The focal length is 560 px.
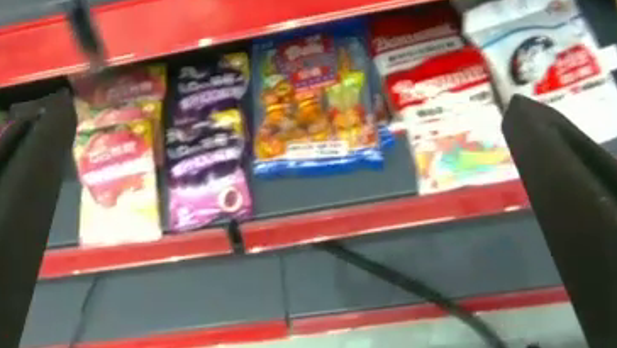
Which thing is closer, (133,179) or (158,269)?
(133,179)

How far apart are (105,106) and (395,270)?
572mm

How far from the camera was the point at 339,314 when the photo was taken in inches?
39.60

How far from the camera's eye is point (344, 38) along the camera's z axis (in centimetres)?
74.1

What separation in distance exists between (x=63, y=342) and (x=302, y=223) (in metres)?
0.631

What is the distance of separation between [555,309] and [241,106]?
0.690m

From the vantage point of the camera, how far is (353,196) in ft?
2.209

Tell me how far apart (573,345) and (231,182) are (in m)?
0.710

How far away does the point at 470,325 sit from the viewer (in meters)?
1.027

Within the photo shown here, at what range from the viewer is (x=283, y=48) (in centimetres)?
73.5

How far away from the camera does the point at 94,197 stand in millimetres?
706

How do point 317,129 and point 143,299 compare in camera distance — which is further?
point 143,299

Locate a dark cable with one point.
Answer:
(389, 280)

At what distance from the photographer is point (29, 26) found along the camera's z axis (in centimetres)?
33.6

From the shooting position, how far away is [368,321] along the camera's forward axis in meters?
1.007

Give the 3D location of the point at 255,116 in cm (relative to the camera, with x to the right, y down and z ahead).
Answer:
(-6.9, -7.3, 70.6)

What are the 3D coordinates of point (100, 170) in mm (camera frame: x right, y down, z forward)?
(-272, -4, 708)

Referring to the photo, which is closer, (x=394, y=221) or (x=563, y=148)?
(x=563, y=148)
